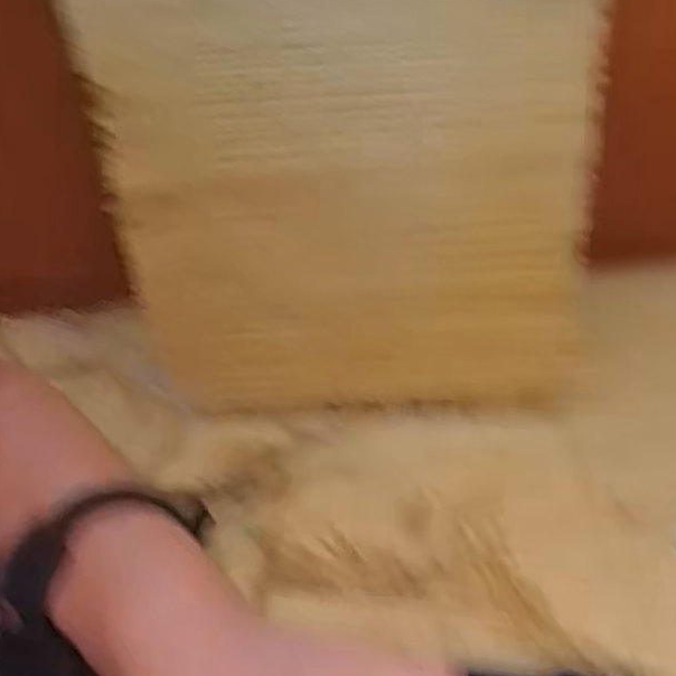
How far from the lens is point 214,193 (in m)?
0.779

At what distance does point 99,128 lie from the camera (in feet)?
2.455

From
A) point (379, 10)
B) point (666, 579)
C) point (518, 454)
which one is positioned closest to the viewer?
point (379, 10)

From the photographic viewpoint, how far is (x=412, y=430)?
0.913 metres

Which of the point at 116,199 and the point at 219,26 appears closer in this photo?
the point at 219,26

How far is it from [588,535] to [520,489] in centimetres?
8.1

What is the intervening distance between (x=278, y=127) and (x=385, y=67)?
106mm

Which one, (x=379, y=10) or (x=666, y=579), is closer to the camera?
(x=379, y=10)

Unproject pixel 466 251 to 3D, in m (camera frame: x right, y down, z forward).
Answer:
(0.122, -0.082, 0.792)

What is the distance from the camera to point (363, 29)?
26.74 inches

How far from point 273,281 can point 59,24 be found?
0.915 feet

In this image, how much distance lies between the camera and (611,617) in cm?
77.5

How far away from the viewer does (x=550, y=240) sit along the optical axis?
0.807 m

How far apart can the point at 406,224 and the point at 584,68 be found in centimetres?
20.5

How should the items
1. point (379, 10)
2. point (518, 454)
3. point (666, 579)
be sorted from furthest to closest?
1. point (518, 454)
2. point (666, 579)
3. point (379, 10)

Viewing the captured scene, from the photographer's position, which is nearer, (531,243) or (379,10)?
(379,10)

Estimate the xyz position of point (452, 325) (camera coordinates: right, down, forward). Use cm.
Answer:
(11.5, -1.3, 83.4)

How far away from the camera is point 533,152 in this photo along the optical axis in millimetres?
750

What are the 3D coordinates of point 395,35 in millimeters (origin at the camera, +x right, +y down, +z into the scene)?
(47, -242, 682)

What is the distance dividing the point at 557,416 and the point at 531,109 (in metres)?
0.338

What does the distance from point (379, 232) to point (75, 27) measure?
0.983 ft

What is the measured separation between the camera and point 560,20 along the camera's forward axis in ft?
2.272

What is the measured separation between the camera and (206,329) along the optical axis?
0.850 meters
